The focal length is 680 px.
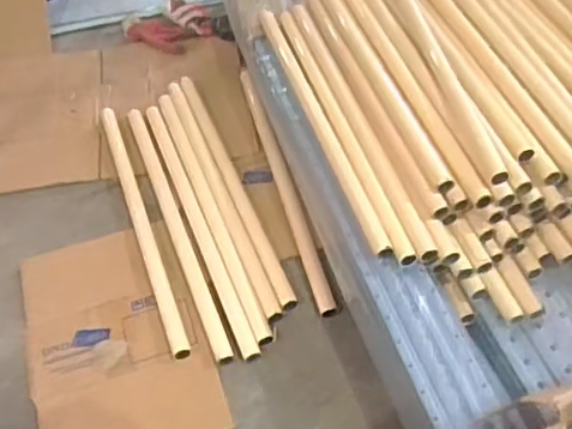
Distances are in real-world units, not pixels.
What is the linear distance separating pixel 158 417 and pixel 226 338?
5.75 inches

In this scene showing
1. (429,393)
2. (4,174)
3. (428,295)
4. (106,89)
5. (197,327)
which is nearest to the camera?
(429,393)

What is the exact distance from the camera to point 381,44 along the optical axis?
1.113 metres

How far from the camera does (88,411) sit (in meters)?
0.974

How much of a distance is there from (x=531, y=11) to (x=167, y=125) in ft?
2.253

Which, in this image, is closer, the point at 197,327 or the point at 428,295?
the point at 428,295

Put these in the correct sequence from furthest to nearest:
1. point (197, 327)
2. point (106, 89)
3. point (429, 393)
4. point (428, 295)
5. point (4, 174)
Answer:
point (106, 89), point (4, 174), point (197, 327), point (428, 295), point (429, 393)

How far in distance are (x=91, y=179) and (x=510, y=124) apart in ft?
2.431

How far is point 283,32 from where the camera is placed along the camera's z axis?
1233 millimetres

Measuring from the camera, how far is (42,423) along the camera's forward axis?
0.965 metres

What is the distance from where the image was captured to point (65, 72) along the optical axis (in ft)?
4.820

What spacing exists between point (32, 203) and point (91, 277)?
22.3 cm

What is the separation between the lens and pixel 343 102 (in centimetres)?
108.8

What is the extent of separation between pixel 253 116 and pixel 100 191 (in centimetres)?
32.6

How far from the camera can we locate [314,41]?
1.193 m

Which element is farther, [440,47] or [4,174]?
[4,174]

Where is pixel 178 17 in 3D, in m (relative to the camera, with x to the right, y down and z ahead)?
(-0.237, -0.433, 1.489)

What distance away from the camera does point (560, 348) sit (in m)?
0.905

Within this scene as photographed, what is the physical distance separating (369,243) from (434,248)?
8.7cm

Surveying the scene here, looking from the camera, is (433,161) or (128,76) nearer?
(433,161)

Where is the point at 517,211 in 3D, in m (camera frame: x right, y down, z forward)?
(0.322, -0.004, 0.944)

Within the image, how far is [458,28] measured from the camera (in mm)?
1102

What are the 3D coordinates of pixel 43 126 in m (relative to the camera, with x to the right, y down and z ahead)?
(-0.486, -0.177, 1.362)
